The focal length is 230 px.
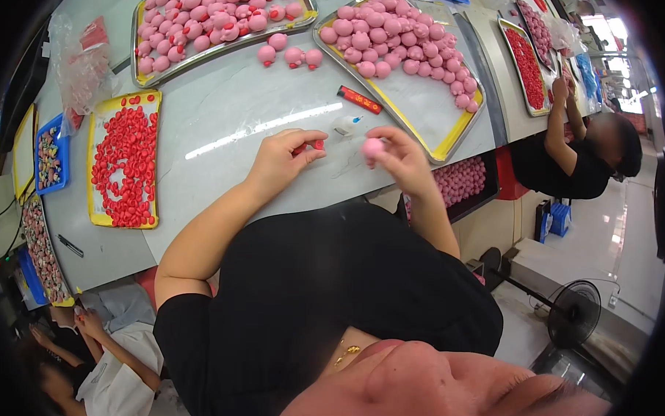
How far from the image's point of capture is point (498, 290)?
1671 mm

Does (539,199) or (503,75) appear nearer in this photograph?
(503,75)

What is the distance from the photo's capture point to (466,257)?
169.6 centimetres

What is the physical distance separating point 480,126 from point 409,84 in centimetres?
22.5

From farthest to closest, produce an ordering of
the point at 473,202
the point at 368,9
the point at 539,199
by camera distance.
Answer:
the point at 539,199
the point at 473,202
the point at 368,9

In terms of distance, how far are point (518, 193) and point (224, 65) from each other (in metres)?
1.435

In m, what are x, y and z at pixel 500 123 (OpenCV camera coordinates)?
(0.454, -0.226, 0.447)

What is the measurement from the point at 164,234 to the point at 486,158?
125.1 cm

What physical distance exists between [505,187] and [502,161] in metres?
0.138

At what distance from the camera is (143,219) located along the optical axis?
0.300 metres

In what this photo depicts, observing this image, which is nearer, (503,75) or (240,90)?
(240,90)

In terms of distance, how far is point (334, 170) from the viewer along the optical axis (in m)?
0.372

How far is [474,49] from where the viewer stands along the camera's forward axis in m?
0.389

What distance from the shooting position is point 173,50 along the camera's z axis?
231 mm

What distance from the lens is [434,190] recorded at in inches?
12.69

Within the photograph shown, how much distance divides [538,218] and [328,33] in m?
2.967

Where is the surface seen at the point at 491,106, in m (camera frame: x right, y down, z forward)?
(0.413, -0.261, 0.431)

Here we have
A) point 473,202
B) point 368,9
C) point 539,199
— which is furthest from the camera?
point 539,199

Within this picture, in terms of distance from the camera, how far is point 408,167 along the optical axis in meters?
0.294

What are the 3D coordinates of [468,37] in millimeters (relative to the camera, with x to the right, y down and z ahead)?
(359, -444, 377)

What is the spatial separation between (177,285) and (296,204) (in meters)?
0.232

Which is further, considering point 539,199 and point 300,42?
point 539,199

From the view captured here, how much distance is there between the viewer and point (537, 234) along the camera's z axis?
192.8cm
